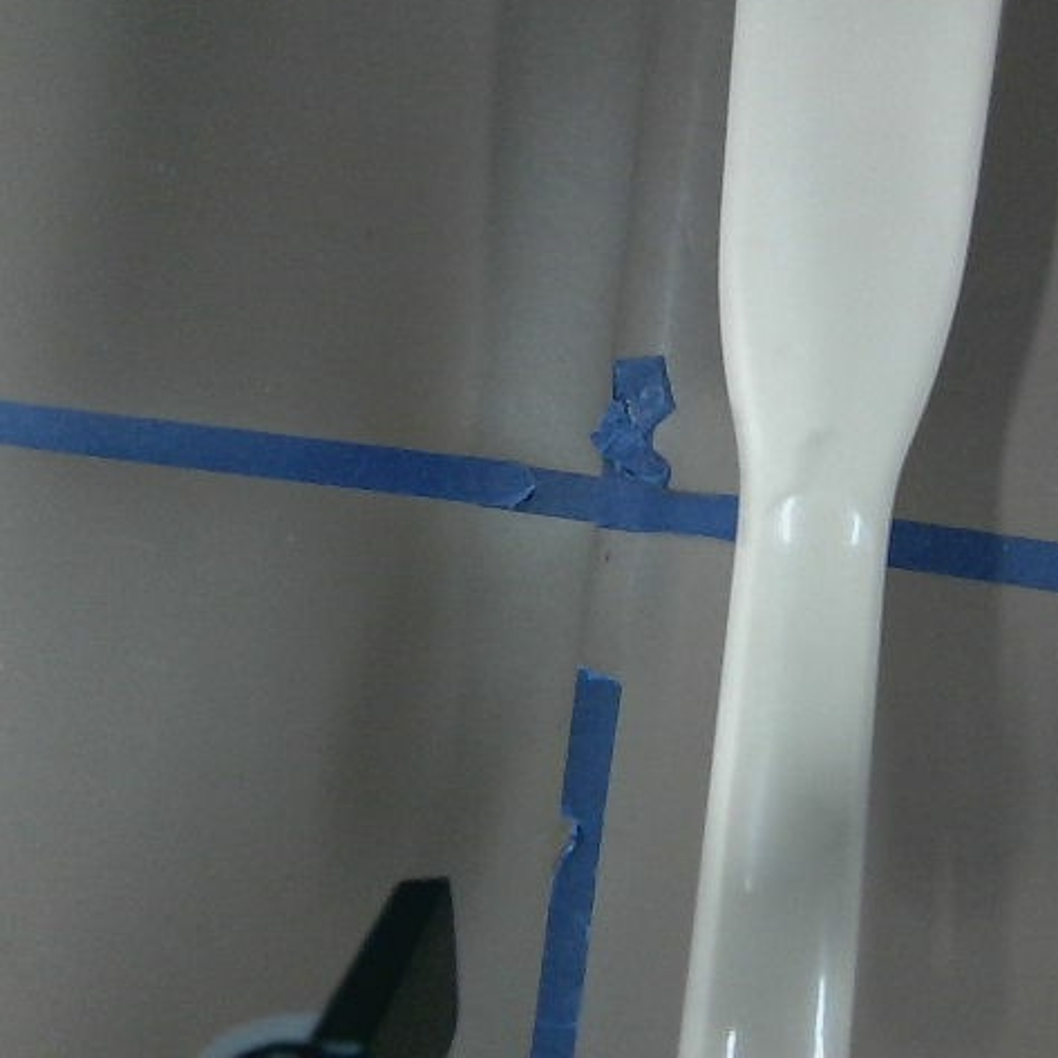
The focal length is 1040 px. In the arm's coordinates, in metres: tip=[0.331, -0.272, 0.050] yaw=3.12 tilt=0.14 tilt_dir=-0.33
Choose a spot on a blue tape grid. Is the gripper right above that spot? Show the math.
Blue tape grid: at (598, 499)
Where the gripper would land: (761, 895)
Gap right in the image ≈ -0.036 m
Gap up in the image ≈ 0.059 m
Image right, in the arm's axes = (cos(yaw), sin(yaw)) = (cos(3.12), sin(3.12)) = (-1.000, 0.022)
Image up, in the arm's axes = (-sin(yaw), cos(yaw)) = (-0.022, -1.000)
Move = gap right × image right + gap up × image up = -0.036 × (-1.000, 0.022) + 0.059 × (-0.022, -1.000) = (0.035, -0.060) m
Goal = tip + move = (0.331, -0.272) + (0.035, -0.060) = (0.366, -0.332) m
Length of the move = √(0.035² + (-0.060)²) = 0.069 m
Lined up (within 0.02 m)? 0.069 ≥ 0.02, so no
